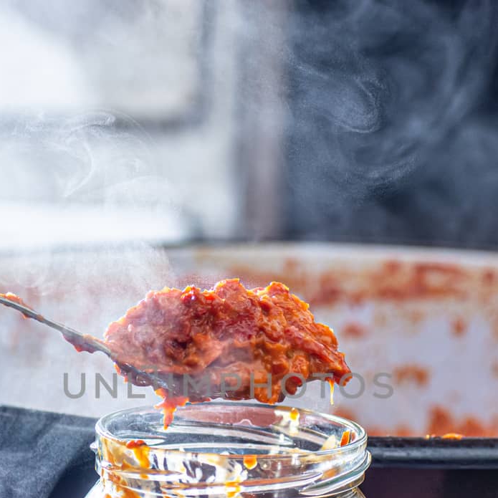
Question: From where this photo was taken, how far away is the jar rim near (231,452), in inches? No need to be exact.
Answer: 17 in.

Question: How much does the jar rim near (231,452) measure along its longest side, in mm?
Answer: 74 mm.

